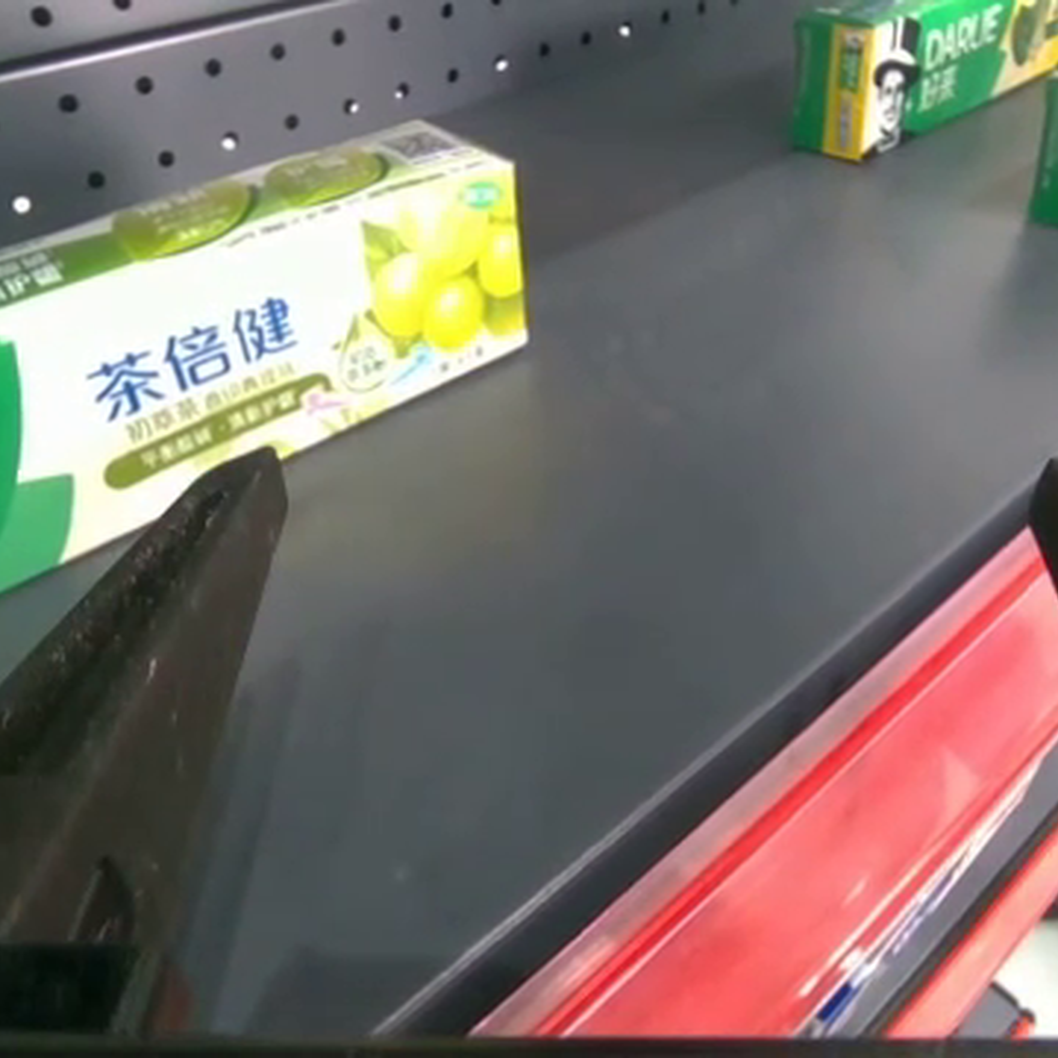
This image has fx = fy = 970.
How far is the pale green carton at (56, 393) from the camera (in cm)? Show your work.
Actual size ≈ 6.2 cm
Endpoints: (4, 250), (110, 540)
Size in the image = √((110 − 4)² + (540 − 250)²) = 309 px
Depth = focal length × actual size / size in the image = 970 × 6.2 / 309 = 19.5 cm
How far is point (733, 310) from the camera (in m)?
0.278
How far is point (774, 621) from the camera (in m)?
0.189
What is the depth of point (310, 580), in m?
0.202
